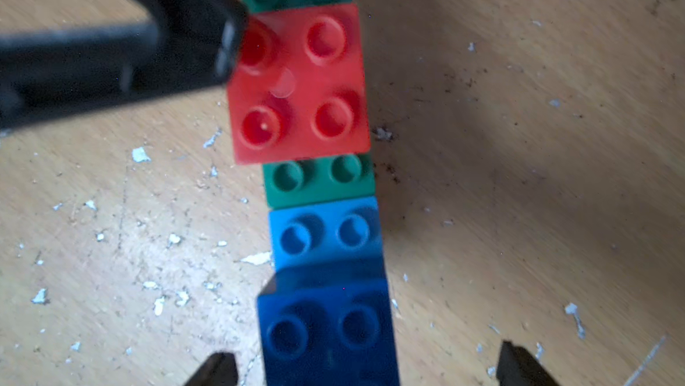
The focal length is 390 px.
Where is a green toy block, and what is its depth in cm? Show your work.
Position in the image: (306, 182)
Edges: (265, 187), (374, 173)
Size in the image = sqrt((374 - 265)^2 + (187 - 173)^2) = 110 px
Physical size: about 3.1 cm
Depth = focal length * physical size / size in the image = 390 * 3.1 / 110 = 11.0 cm
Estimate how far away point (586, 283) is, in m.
0.18
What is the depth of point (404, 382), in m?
0.18
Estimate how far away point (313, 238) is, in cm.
10.9
